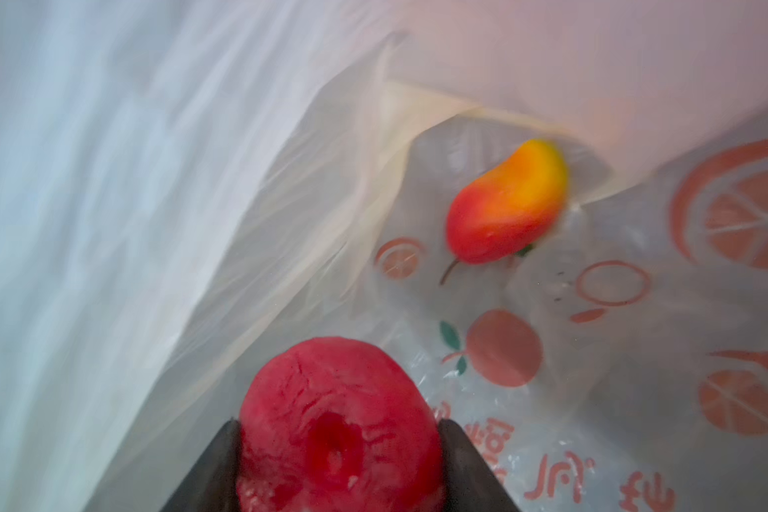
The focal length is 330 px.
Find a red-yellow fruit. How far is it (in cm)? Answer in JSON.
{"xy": [507, 203], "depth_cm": 23.6}
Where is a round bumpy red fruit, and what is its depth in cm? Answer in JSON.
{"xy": [338, 435], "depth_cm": 7.9}
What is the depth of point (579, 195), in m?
0.240
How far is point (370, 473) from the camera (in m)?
0.075
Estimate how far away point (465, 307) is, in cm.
24.4
